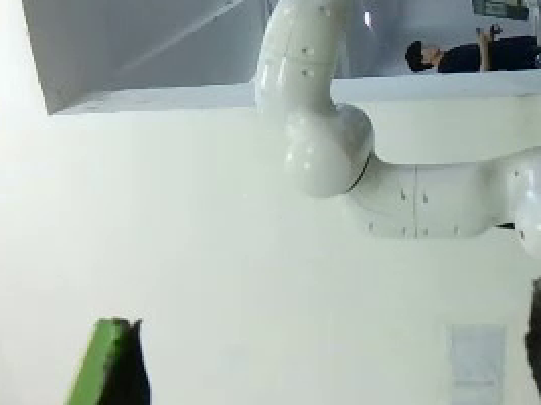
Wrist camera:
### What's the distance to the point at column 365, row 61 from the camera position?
Roughly 596 centimetres.

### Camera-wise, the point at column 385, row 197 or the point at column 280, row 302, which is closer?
The point at column 385, row 197.

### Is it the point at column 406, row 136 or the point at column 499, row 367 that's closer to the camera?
The point at column 406, row 136.

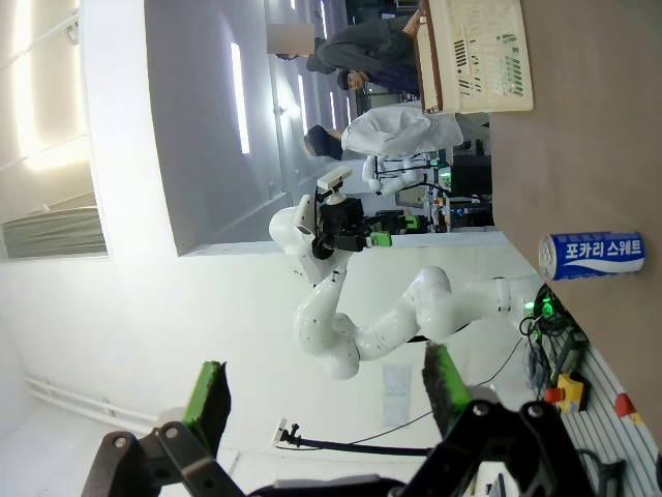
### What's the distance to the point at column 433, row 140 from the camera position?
Roughly 189 centimetres.

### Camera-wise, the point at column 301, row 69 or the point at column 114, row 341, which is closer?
The point at column 114, row 341.

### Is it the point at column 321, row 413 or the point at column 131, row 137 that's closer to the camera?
The point at column 131, row 137.

